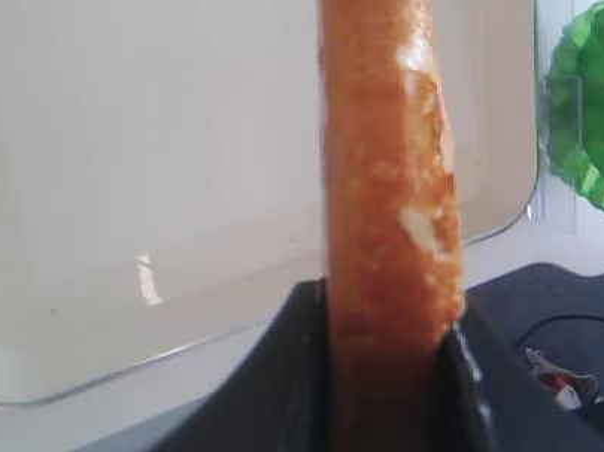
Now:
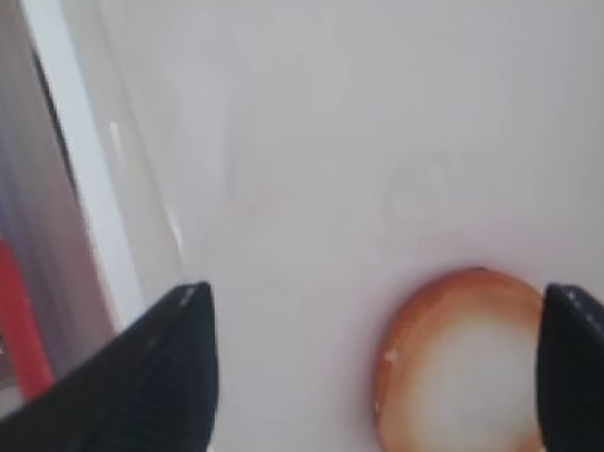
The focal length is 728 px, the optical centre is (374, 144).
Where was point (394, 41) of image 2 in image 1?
out of view
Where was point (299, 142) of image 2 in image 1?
out of view
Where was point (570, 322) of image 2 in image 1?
on the gripper
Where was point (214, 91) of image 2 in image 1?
out of view
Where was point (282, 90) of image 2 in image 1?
out of view
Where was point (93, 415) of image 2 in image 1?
on the gripper
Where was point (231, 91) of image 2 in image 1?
out of view
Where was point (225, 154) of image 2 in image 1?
out of view
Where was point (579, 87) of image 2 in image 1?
out of view
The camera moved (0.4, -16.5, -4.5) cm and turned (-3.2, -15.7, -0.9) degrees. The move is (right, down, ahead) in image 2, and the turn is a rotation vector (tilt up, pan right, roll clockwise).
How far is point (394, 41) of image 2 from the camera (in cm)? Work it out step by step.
Match in image 1: out of view, so can't triangulate
Depth by eye ≈ 28.5 cm
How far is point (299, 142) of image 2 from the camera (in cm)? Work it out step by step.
Match in image 1: out of view, so can't triangulate
Depth by eye ≈ 28.3 cm
